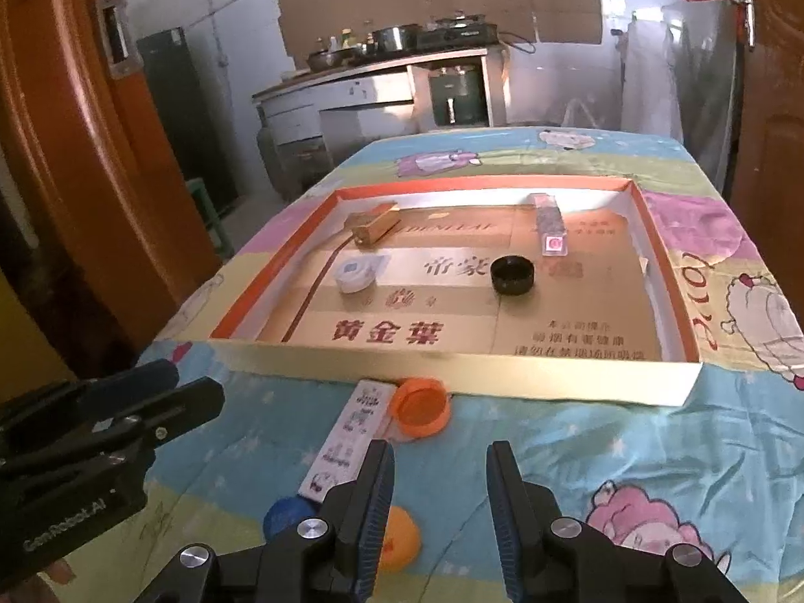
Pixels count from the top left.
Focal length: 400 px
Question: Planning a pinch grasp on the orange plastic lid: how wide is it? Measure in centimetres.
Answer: 3.4 cm

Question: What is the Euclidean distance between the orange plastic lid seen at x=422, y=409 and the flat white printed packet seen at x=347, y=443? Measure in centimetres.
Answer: 4.3 cm

